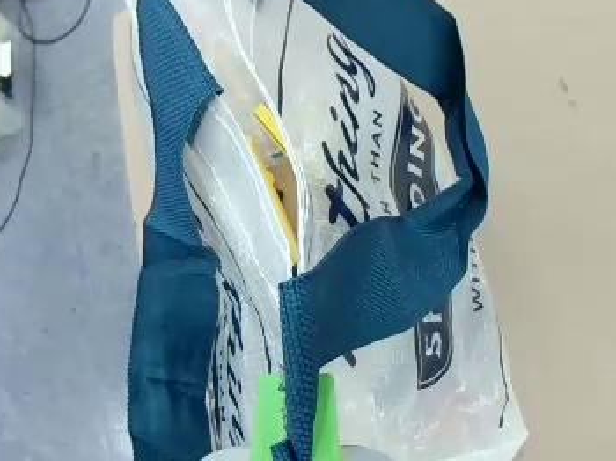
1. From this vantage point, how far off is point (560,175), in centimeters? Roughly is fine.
Approx. 40 centimeters.
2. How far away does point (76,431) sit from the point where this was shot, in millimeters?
Approx. 1448 millimeters.
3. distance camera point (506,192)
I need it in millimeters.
Approx. 408 millimeters.
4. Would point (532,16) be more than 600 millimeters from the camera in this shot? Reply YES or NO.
NO.
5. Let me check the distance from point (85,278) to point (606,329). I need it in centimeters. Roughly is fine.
Approx. 135 centimeters.
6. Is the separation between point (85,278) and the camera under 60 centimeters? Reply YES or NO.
NO.
